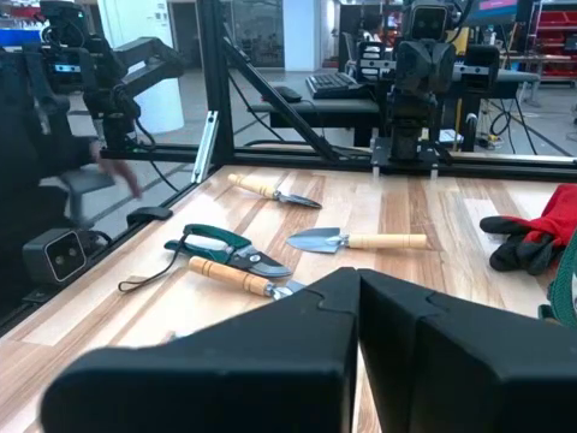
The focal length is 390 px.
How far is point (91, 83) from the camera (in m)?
0.68
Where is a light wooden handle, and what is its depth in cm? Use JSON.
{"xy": [225, 274], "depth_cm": 40.4}
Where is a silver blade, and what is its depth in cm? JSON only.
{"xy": [315, 239], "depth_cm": 50.1}
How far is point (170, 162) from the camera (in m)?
0.82
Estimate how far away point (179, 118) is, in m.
3.92
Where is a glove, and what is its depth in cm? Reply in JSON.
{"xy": [531, 248], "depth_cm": 41.1}
